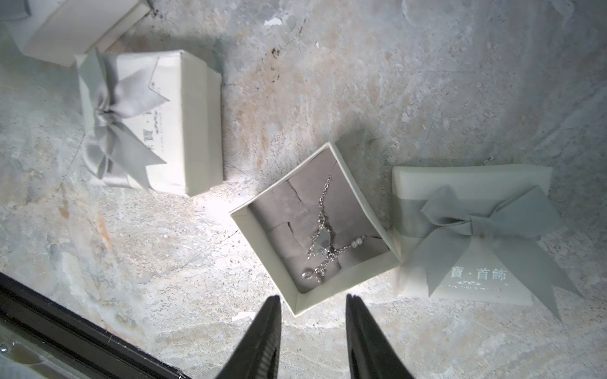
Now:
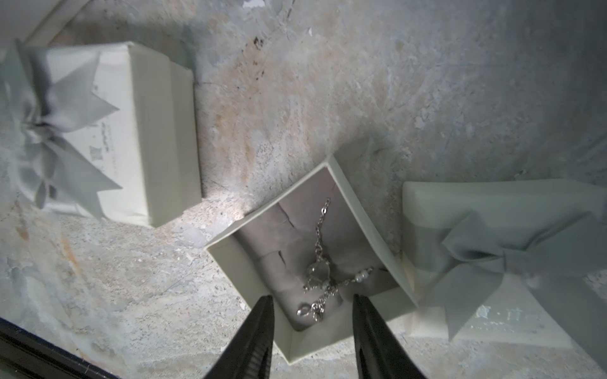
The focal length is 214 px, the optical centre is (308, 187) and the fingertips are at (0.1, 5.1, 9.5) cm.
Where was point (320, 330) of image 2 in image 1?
[321, 290]
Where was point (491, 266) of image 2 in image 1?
[461, 229]
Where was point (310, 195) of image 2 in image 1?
[315, 173]
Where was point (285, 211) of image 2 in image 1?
[293, 188]
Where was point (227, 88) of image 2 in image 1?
[248, 89]
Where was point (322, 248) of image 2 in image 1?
[324, 218]
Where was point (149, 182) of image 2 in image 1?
[187, 159]
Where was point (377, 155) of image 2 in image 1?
[371, 144]
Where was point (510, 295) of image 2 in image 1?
[478, 256]
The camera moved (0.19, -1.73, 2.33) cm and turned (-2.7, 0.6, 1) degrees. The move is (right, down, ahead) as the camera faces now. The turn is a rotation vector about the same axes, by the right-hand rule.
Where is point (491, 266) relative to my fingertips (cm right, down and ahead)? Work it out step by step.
Same point in image 1: (461, 229)
Lens distortion: small
Corrected for the turn = (461, 229) rotated by (2.7, -0.6, -1) degrees = (457, 216)
Disparity in y = 216 - 266 = -50 px
Pixels from centre = 216 - 187 = 29 px
Depth = (focal length * move down - pixels from centre * move ahead) / disparity = (214 * (-1.73) - 29 * 2.33) / (-50) = (-370.22 - 67.57) / (-50) = -437.79 / (-50) = 8.8 cm
Right of the camera ~ 7.5 cm
Down from the camera ~ 3.0 cm
Offset = (right, down, depth) - fingertips = (7.5, 3.0, 8.8) - (0.1, 5.1, 9.5) = (7.4, -2.1, -0.7) cm
Would closing now pinch that exact spot? no
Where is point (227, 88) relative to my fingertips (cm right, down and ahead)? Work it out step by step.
Same point in image 1: (248, 89)
Lens distortion: small, but non-square pixels can throw off triangulation
Depth by eye ~ 11.9 cm
Right of the camera ~ -4.6 cm
Down from the camera ~ -5.1 cm
Offset = (right, down, depth) - fingertips = (-4.6, -5.1, 11.9) - (0.1, 5.1, 9.5) = (-4.7, -10.2, 2.4) cm
Would closing now pinch that exact spot? no
